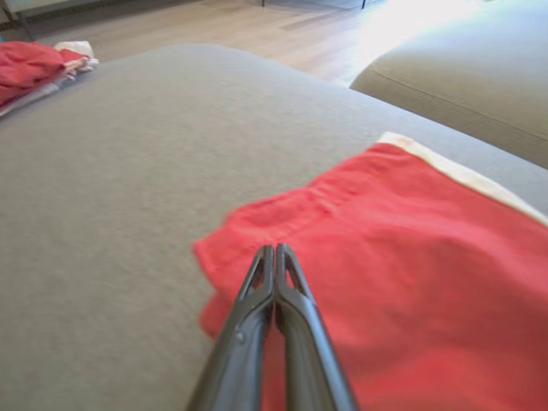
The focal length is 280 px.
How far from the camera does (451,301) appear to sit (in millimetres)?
108

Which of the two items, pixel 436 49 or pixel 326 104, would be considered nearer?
pixel 326 104

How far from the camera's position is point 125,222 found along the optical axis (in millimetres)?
177

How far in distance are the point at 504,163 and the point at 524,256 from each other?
0.17 metres

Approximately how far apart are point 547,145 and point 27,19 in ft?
8.28

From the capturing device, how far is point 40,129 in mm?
255

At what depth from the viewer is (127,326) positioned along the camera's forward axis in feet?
0.44

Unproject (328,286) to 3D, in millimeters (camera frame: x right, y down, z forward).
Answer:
(22, 33, 113)

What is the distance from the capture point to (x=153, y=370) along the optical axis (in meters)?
0.12

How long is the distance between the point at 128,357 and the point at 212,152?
15.3cm

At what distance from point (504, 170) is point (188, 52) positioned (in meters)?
0.40

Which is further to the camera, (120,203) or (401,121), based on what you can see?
(401,121)

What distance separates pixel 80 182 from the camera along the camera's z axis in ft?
0.67

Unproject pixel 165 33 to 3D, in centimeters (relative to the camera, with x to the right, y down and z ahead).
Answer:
(-59.8, -94.6, 160.3)

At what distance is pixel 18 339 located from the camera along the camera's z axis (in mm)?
132

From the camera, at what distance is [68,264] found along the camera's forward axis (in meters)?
0.16

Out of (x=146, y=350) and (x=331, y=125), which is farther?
(x=331, y=125)

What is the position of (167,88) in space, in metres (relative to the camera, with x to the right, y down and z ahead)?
(-0.115, -0.125, 0.311)

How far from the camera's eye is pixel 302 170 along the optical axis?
212mm

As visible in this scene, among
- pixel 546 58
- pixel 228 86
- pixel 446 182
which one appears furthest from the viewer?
pixel 546 58

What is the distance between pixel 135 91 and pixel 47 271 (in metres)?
0.22

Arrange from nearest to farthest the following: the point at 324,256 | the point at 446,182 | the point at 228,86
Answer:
the point at 324,256 → the point at 446,182 → the point at 228,86

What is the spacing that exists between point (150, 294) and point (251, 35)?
1.78m
